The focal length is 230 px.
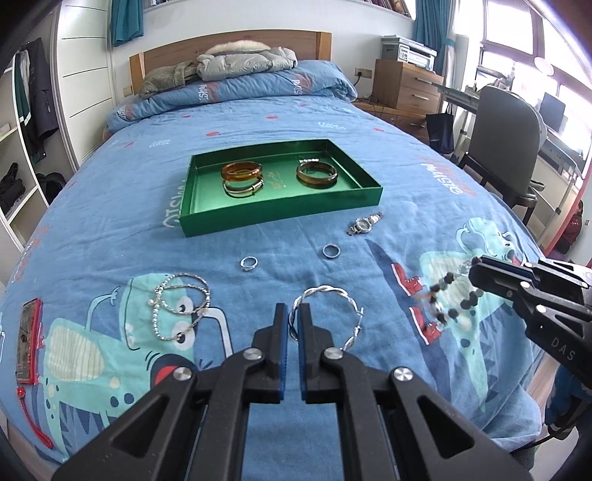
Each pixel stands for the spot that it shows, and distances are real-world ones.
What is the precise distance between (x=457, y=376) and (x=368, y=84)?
2.196 meters

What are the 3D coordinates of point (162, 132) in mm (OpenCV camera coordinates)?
(-494, -445, 676)

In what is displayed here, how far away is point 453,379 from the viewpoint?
0.549 ft

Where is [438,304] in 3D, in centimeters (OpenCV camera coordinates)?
(17.6, 6.7, 22.8)

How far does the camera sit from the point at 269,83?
41.01 inches

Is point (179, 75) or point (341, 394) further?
point (179, 75)

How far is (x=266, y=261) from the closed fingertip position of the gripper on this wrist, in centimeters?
14.0

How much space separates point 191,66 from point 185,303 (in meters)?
1.433

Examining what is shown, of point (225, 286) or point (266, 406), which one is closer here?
point (266, 406)

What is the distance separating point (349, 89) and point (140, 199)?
55.23 inches

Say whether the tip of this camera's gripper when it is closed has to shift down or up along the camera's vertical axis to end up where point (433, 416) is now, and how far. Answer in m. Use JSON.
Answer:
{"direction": "down", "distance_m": 0.017}

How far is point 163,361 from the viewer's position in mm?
184

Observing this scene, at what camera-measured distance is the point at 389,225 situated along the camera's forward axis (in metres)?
0.312

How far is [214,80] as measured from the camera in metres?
0.963

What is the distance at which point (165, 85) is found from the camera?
0.875 metres

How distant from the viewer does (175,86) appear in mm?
914

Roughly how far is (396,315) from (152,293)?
0.913 ft

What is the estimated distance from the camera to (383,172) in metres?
0.434

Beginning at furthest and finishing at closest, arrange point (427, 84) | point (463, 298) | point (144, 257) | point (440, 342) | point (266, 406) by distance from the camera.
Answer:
1. point (427, 84)
2. point (144, 257)
3. point (463, 298)
4. point (440, 342)
5. point (266, 406)

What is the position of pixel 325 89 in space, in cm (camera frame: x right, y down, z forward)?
(19.8, -98.7, 114.4)

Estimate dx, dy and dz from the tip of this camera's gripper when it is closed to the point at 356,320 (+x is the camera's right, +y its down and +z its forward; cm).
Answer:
(6.5, 3.8, 8.7)

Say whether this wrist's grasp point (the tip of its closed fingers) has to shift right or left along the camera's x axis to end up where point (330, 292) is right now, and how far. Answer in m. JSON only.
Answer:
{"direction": "right", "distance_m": 0.041}

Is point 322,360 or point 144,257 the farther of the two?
point 144,257

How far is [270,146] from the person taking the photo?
1.452ft

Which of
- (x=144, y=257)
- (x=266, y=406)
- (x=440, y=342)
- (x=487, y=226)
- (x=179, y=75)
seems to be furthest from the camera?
(x=179, y=75)

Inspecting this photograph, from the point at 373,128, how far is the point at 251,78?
2.646 ft

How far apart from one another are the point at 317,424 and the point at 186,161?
541 mm
